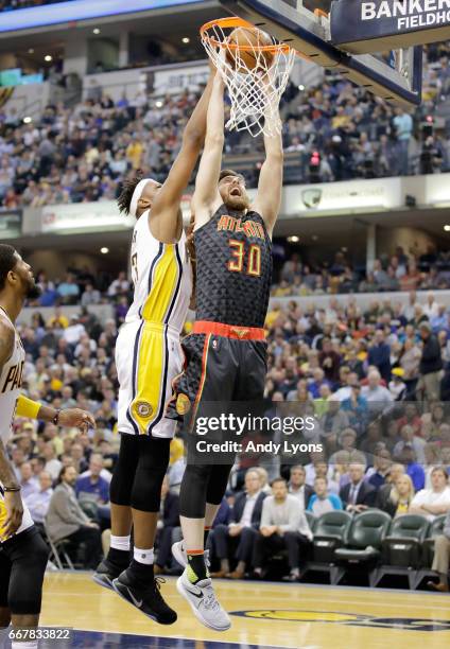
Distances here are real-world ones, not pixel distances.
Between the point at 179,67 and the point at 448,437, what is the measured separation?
21113 millimetres

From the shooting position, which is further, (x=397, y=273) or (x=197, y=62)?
(x=197, y=62)

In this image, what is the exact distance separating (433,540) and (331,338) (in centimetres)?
740

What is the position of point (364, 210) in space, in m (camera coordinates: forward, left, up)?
(23.39, -3.01, 2.46)

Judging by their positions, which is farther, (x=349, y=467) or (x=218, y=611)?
(x=349, y=467)

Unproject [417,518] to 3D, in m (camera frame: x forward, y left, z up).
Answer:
(12.96, -2.30, -2.31)

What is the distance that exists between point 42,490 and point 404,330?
7127 mm

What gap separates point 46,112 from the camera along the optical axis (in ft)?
102

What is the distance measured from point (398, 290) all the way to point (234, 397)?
50.8 ft

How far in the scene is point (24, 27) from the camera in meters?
32.7

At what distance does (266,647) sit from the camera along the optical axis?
7664 mm

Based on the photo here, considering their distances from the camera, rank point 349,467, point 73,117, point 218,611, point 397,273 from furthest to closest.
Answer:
point 73,117 → point 397,273 → point 349,467 → point 218,611

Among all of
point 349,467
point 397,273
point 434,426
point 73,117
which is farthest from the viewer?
point 73,117

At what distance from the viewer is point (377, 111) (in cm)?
2298

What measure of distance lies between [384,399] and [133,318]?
10611mm

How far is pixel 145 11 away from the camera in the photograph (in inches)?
1241

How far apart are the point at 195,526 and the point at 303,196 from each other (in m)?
18.4

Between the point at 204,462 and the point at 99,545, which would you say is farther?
the point at 99,545

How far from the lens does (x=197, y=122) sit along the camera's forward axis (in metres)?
6.41

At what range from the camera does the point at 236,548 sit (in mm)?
13758

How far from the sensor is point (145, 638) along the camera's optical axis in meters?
8.08

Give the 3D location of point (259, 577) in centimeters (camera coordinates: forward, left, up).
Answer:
(1351, -43, -315)

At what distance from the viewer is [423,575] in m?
12.7
